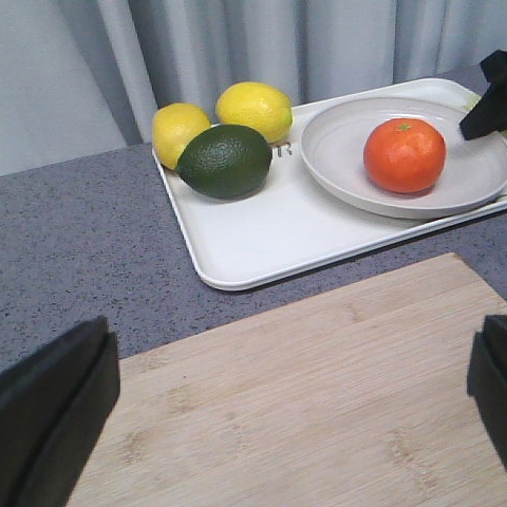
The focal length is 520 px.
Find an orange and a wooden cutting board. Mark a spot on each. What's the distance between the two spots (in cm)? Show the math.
Orange: pixel (404, 152), depth ≈ 43.1 cm
Wooden cutting board: pixel (326, 398), depth ≈ 29.8 cm
Offset in the image plane ≈ 17.6 cm
Depth offset = 43.1 − 29.8 = 13.3 cm
Distance = √(offset in the image plane² + depth offset²) = √(17.6² + 13.3²) = 22.1 cm
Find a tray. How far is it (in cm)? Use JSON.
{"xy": [275, 235], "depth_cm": 43.7}
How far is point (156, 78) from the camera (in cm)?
57.9
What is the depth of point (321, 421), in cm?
28.6
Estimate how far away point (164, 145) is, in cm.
49.4
